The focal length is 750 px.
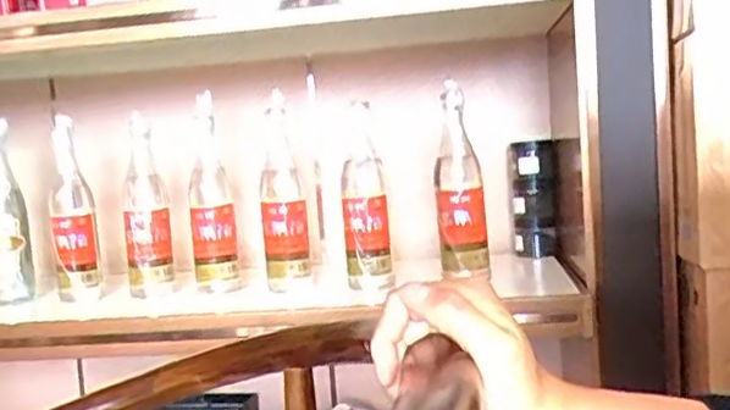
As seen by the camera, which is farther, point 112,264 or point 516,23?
point 112,264

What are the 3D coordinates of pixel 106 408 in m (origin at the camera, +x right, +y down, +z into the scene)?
(-0.232, 0.183, 0.672)

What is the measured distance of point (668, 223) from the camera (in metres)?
0.92

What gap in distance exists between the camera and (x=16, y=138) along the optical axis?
46.95 inches

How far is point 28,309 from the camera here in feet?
3.73

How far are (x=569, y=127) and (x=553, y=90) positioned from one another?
0.07 metres

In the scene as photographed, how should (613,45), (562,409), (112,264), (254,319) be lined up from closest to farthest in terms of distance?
1. (562,409)
2. (613,45)
3. (254,319)
4. (112,264)

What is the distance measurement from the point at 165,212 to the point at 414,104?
0.42 meters

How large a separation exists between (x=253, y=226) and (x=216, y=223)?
15.3cm

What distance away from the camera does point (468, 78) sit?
1050 millimetres

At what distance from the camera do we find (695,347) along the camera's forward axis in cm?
89.2

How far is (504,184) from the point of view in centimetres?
121.0

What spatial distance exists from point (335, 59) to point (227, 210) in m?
0.41

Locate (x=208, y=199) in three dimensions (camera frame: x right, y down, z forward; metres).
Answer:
(-0.243, -0.009, 1.160)

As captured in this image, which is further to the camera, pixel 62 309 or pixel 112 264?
pixel 112 264

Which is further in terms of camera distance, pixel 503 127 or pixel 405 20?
pixel 503 127

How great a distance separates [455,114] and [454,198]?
11.8 cm

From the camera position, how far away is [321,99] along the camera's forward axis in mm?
1155

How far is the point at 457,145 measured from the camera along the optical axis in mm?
1024

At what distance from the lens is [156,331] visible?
3.220ft

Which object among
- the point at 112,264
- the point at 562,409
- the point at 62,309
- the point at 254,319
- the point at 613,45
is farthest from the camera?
the point at 112,264

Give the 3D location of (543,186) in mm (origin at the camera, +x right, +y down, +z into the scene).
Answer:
(285, -30, 1193)

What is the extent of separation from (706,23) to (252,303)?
682 mm
